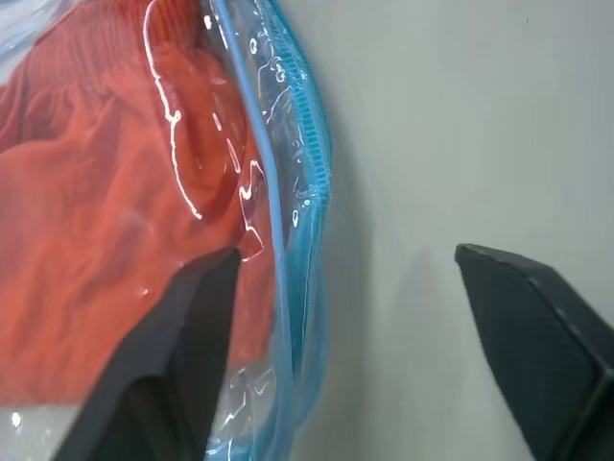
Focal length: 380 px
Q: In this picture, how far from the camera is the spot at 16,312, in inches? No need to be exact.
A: 6 in from the camera.
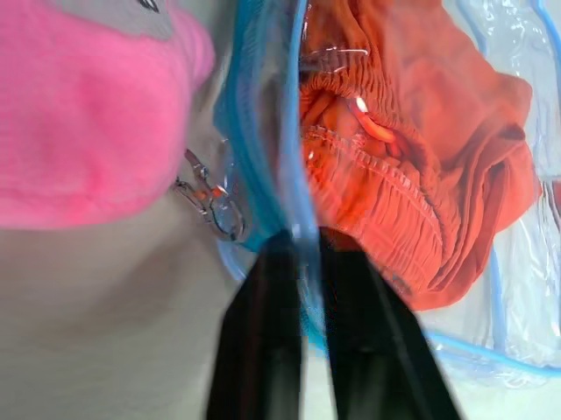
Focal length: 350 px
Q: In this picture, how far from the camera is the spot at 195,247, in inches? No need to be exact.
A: 5 in from the camera.
